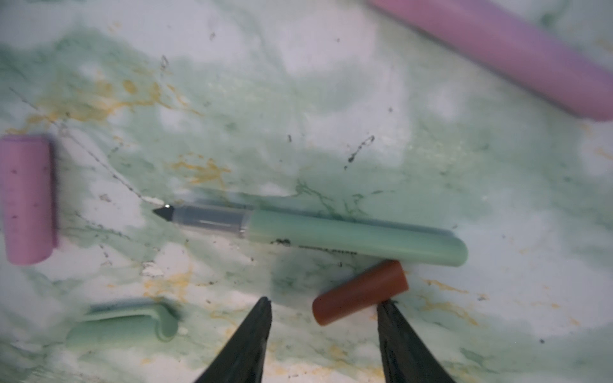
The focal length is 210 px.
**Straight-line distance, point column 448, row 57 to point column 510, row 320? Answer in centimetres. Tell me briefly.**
distance from point column 448, row 57 to point column 510, row 320 is roughly 10.3 centimetres

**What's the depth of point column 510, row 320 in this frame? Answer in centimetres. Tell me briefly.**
Seen from the camera, point column 510, row 320 lies at a depth of 9.1 centimetres.

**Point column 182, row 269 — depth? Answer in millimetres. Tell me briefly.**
The range from the camera to point column 182, row 269 is 102 millimetres.

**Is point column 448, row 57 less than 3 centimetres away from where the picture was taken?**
No

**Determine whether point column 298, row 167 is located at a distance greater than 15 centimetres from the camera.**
No

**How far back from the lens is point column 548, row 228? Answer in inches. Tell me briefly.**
Point column 548, row 228 lies at roughly 3.1 inches from the camera.

